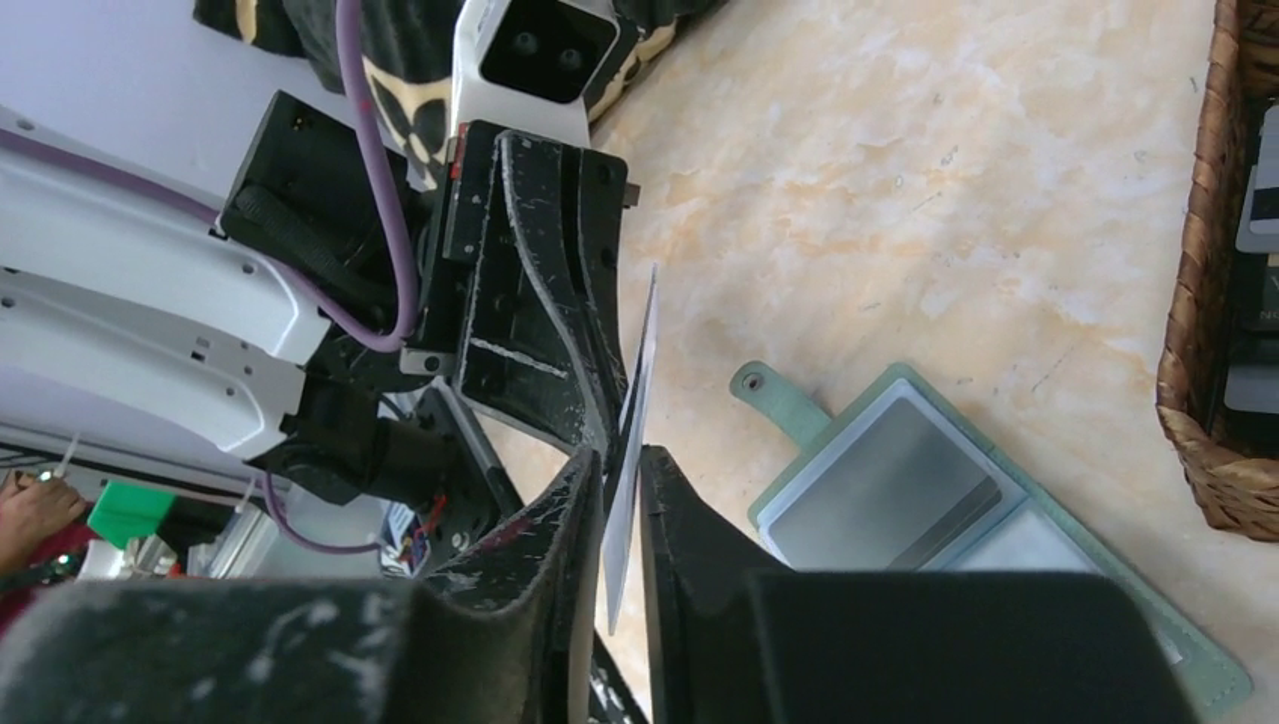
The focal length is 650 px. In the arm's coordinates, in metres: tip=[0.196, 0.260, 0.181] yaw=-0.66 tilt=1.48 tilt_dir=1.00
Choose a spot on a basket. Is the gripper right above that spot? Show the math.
Basket: pixel (1232, 478)
Where the gripper would land: (924, 589)
Error right in the picture ≈ 0.102 m
Error up in the picture ≈ -0.009 m (measured in the arm's xy plane; from this camera angle, the point appears above the landing spot)
Picture right, in the arm's axes = (cos(yaw), sin(yaw)) = (cos(-0.66), sin(-0.66)) = (0.790, -0.613)
Picture up, in the arm's axes = (-sin(yaw), cos(yaw)) = (0.613, 0.790)
Move = error right × picture right + error up × picture up = 0.102 × (0.790, -0.613) + (-0.009) × (0.613, 0.790) = (0.075, -0.070) m
Target = tip + move = (0.196, 0.260) + (0.075, -0.070) = (0.271, 0.190) m
Distance to move = √(0.075² + (-0.070)²) = 0.103 m
Lined up (within 0.02 m)? 0.103 ≥ 0.02, so no
